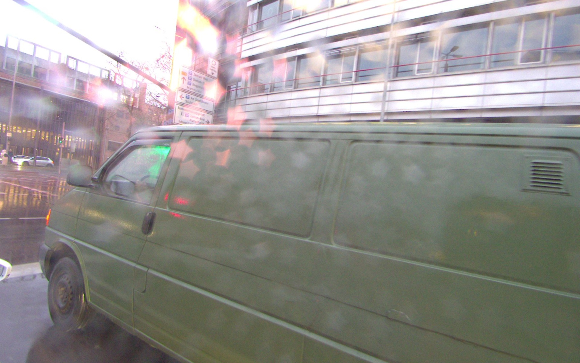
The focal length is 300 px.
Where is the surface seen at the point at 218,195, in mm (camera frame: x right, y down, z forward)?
(-448, 36, 1825)

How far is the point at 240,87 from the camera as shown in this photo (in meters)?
1.95

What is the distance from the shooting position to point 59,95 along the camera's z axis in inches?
2186

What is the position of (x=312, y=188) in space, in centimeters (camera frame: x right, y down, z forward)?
(10, -1, 142)

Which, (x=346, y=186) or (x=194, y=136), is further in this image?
(x=194, y=136)

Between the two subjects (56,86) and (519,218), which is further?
(56,86)

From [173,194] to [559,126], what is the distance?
2.09 metres

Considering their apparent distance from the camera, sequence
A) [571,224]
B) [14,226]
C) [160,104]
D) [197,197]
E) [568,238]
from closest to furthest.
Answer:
[568,238], [571,224], [197,197], [160,104], [14,226]

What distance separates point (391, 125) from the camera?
1.54 metres

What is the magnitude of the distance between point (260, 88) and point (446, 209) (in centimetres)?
122

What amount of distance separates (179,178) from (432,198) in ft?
5.29

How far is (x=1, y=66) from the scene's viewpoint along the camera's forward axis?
4912cm

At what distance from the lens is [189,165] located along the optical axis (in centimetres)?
207

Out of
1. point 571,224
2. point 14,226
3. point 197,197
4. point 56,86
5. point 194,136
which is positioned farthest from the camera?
point 56,86

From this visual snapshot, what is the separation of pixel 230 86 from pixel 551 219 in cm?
174

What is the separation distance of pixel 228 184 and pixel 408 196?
1.01 metres

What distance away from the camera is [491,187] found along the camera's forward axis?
3.67 ft

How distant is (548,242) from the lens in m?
1.09

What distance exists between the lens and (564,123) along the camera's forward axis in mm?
1149

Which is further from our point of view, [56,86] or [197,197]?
[56,86]

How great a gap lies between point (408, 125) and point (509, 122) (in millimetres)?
410

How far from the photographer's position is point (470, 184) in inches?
50.7

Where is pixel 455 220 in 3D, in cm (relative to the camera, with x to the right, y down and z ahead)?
(62, 11, 113)
